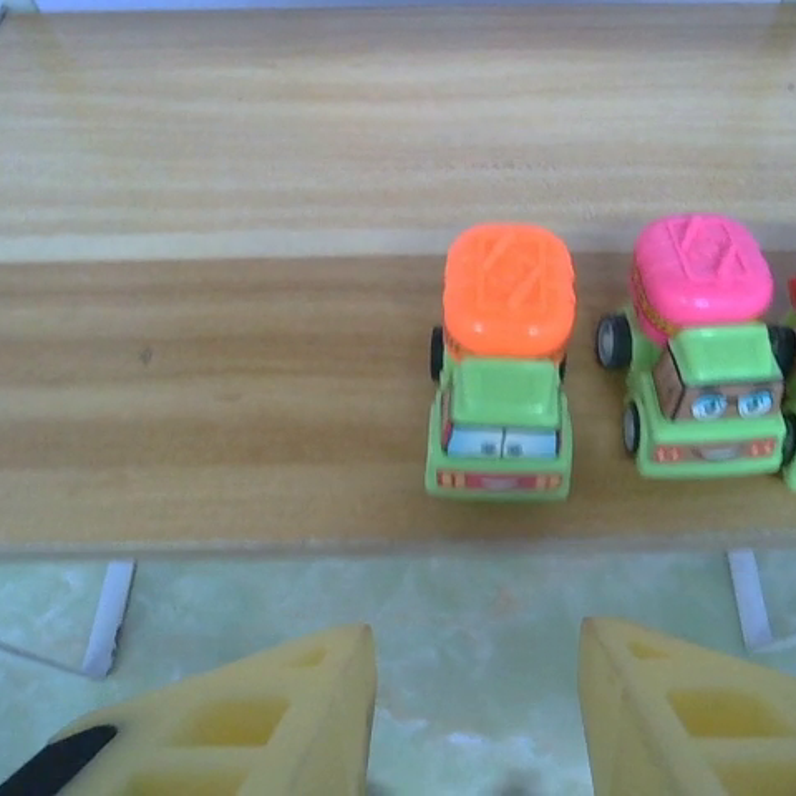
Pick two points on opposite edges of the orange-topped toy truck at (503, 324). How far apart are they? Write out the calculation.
Real size ≈ 5.6 cm
Endpoints: (497, 500), (507, 224)
Apparent size = √((507 − 497)² + (500 − 224)²) = 276 px
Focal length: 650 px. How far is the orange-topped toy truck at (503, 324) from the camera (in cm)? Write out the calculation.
Depth = focal length × real size / apparent size = 650 × 5.6 / 276 = 13.2 cm
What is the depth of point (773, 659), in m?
0.274
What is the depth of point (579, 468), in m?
0.143
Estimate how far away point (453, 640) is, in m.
0.278
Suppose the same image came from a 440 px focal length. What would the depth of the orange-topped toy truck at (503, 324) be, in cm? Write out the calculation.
Depth = focal length × real size / apparent size = 440 × 5.6 / 276 = 8.9 cm
